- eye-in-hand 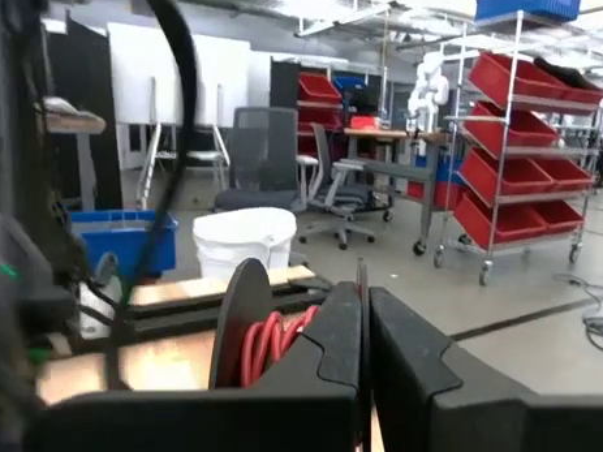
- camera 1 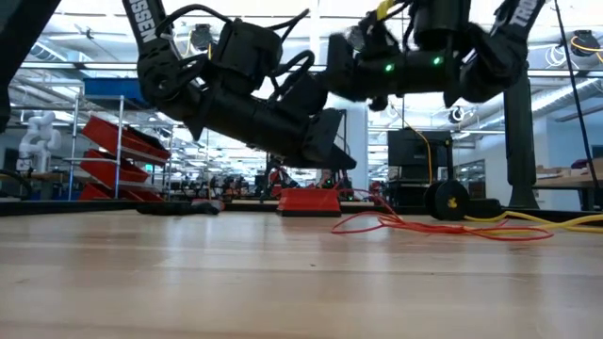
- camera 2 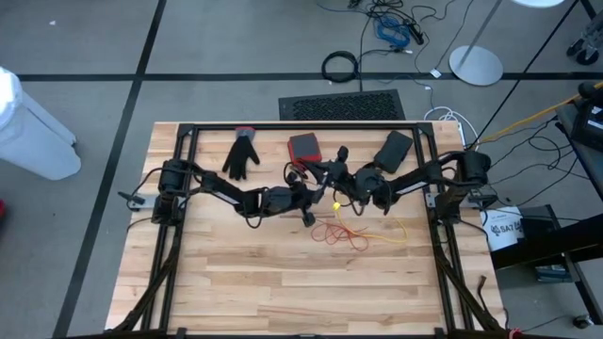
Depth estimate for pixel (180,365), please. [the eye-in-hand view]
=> Approximately 0.47 meters
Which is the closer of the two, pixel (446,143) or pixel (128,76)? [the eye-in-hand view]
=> Pixel (446,143)
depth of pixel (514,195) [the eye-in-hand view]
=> Approximately 2.81 meters
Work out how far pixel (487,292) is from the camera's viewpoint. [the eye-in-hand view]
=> Approximately 2.66 meters
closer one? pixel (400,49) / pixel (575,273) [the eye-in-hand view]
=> Pixel (575,273)
